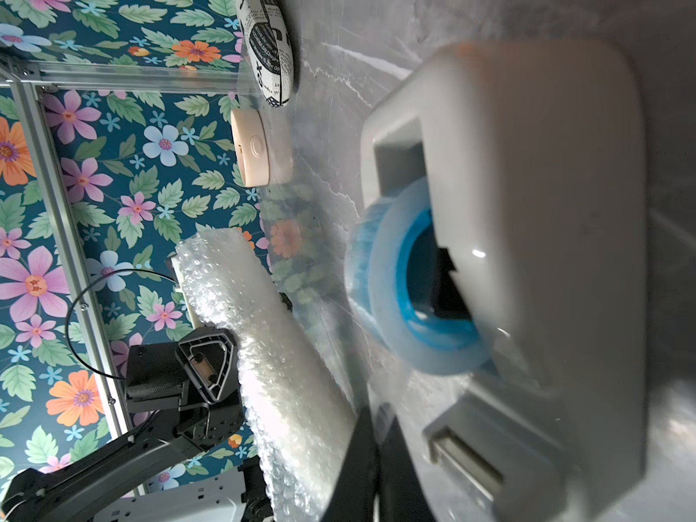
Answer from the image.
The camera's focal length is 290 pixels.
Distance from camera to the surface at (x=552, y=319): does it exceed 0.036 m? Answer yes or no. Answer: Yes.
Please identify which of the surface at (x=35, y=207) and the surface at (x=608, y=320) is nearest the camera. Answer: The surface at (x=608, y=320).
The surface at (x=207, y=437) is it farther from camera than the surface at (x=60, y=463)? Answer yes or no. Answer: No.
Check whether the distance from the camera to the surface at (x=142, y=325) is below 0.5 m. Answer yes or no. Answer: No.
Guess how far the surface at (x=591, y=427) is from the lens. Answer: About 0.067 m.
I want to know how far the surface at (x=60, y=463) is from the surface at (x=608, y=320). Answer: About 1.074 m.
